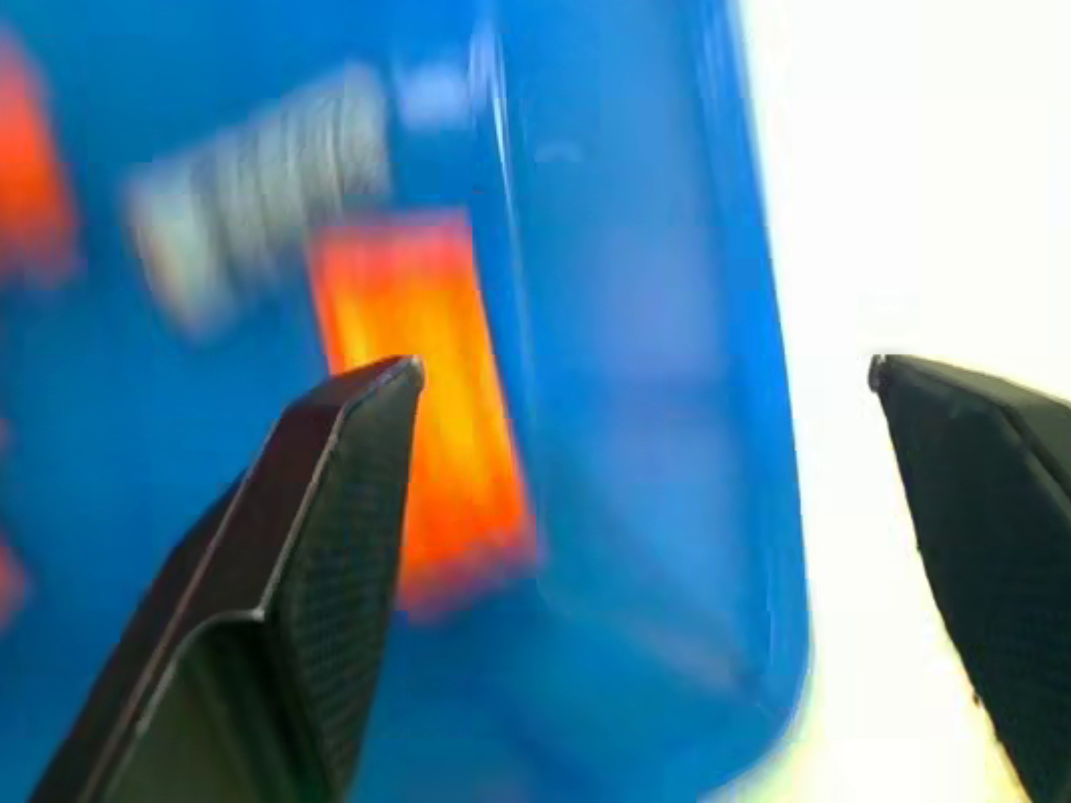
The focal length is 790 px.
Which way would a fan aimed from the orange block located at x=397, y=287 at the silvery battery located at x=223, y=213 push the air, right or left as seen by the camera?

left

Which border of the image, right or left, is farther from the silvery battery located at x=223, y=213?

right

